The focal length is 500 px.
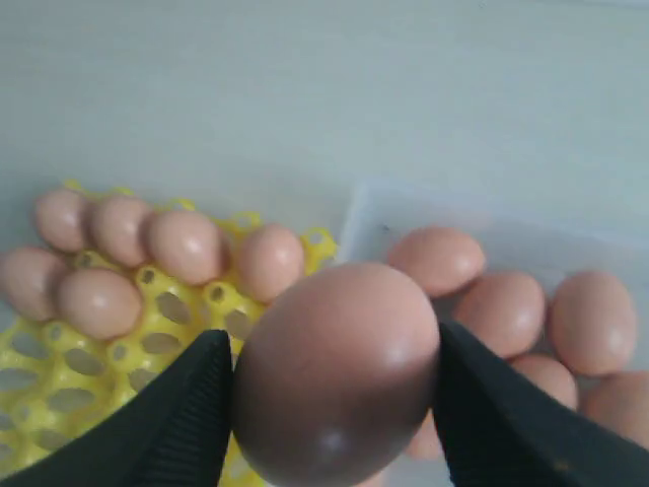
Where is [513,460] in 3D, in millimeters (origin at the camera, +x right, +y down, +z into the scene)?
(27, 34, 72)

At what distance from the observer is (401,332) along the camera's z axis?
100 mm

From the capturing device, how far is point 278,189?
0.37 metres

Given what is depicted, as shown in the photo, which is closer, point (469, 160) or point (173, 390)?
point (173, 390)

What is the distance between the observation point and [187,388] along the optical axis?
89 mm

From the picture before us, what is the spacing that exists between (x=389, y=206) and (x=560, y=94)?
0.14 meters

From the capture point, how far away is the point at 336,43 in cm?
40.1

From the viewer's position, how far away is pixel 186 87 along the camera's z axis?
418mm

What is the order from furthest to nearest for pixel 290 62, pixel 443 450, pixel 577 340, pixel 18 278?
pixel 290 62 > pixel 18 278 > pixel 577 340 > pixel 443 450

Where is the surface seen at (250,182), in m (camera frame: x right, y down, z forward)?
(-0.055, -0.032, 0.379)

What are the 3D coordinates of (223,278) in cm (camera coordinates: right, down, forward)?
(-6.3, 3.5, 31.8)

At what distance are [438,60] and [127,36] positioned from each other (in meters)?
0.27

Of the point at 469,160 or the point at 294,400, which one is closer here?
the point at 294,400

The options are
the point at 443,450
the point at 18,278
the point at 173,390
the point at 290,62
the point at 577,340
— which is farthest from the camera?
the point at 290,62

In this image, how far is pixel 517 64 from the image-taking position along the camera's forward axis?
0.37 m

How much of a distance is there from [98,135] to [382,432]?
39.7cm

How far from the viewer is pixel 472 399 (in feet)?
0.30

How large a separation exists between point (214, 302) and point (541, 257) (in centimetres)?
20.6

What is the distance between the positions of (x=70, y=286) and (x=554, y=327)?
27.7cm

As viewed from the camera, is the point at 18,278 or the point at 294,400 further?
the point at 18,278

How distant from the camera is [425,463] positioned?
295 mm

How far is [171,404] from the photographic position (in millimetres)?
84

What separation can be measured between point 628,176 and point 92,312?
1.138ft
